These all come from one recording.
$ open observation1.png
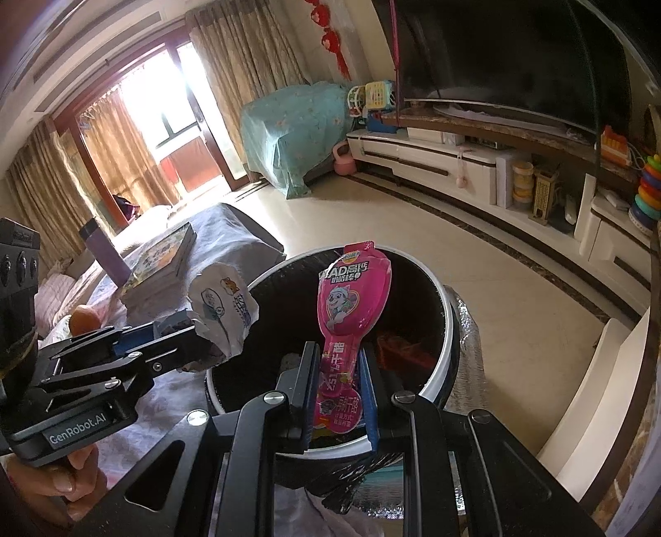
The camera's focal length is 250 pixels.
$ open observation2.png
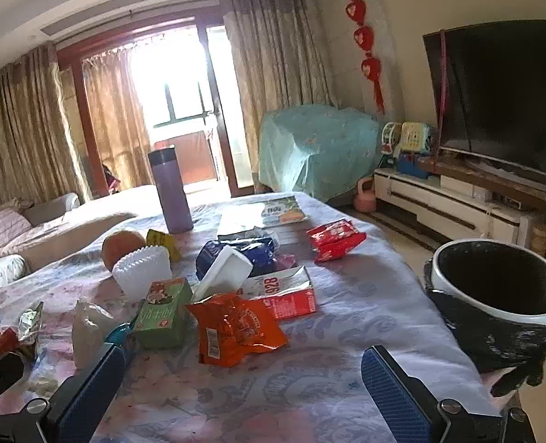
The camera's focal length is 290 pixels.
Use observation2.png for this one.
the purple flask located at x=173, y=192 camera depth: 57.2 centimetres
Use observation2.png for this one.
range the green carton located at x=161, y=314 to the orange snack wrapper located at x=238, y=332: 8.8 centimetres
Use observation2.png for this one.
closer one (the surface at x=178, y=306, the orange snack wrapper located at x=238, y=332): the orange snack wrapper located at x=238, y=332
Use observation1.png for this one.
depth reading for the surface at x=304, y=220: 139.4 centimetres
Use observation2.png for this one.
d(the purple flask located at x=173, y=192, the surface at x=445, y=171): 127.3 centimetres
